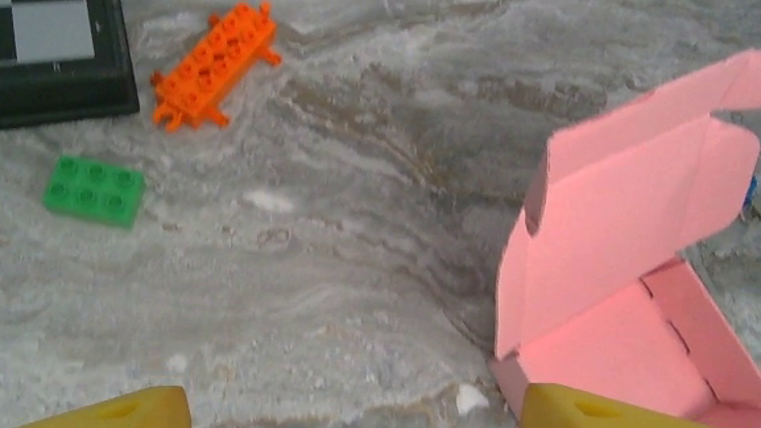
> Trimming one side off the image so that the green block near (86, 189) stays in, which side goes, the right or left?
Right.
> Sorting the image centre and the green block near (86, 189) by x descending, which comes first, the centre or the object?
The centre.
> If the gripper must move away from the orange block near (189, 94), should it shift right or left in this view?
Right.
